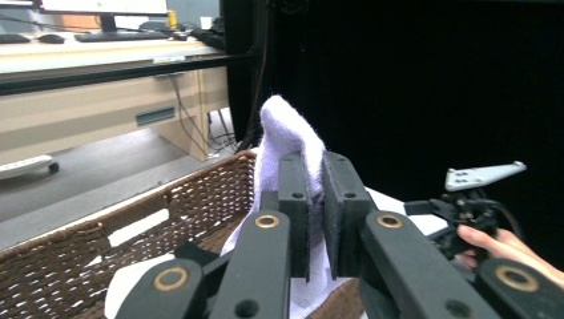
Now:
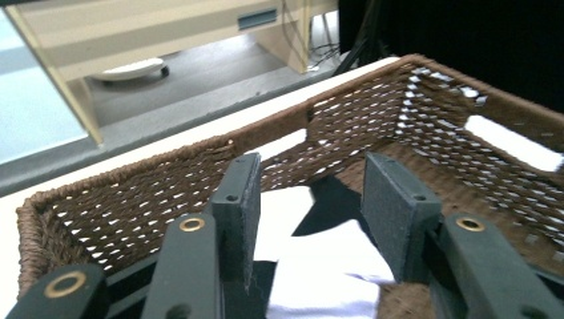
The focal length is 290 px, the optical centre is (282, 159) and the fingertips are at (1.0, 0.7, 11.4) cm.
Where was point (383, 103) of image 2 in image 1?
[231, 184]
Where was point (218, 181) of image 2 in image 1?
[90, 258]
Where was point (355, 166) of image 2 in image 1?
[217, 234]
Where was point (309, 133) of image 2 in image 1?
[170, 212]
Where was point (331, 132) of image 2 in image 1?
[190, 209]
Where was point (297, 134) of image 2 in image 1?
[160, 214]
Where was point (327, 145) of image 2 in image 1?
[188, 219]
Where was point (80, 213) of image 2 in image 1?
out of view
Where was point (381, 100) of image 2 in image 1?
[228, 182]
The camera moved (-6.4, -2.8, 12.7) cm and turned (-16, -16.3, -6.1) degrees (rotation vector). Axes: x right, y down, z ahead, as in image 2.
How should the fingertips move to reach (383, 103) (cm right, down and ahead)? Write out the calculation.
Match in image 1: (231, 184)
Lens distortion: small
Without the rotation = (231, 184) rotated by (16, 16.3, 6.1) degrees = (316, 101)
Parallax in x = 316 - 383 = -67 px
Pixels from centre = 316 - 282 = 34 px
Depth = (focal length * move right - pixels from centre * move ahead) / parallax = (290 * (-6.4) - 34 * 12.7) / (-67) = (-1856 - 431.8) / (-67) = -2287.8 / (-67) = 34.1 cm
Right of the camera = (x - centre x) * depth / focal length = (383 - 282) * 34.1 / 290 = 11.9 cm
Down from the camera = (y - centre y) * depth / focal length = (103 - 159) * 34.1 / 290 = -6.6 cm
From the fingertips = (right, down, depth) - fingertips = (11.9, -6.6, 34.1) - (1.0, 0.7, 11.4) = (10.9, -7.3, 22.7) cm
Between the fingers? no
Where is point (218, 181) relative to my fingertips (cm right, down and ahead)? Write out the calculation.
Match in image 1: (90, 258)
Lens distortion: small
Without the rotation = (90, 258) rotated by (16, 16.3, 6.1) degrees = (194, 153)
Parallax in y = 153 - 181 = -28 px
Pixels from centre = 153 - 159 = -6 px
Depth = (focal length * move down - pixels from centre * move ahead) / parallax = (290 * (-2.8) - (-6) * 12.7) / (-28) = (-812 - (-76.2)) / (-28) = -735.8 / (-28) = 26.3 cm
Right of the camera = (x - centre x) * depth / focal length = (218 - 282) * 26.3 / 290 = -5.8 cm
Down from the camera = (y - centre y) * depth / focal length = (181 - 159) * 26.3 / 290 = 2.0 cm
From the fingertips = (right, down, depth) - fingertips = (-5.8, 2.0, 26.3) - (1.0, 0.7, 11.4) = (-6.8, 1.3, 14.9) cm
Between the fingers? no
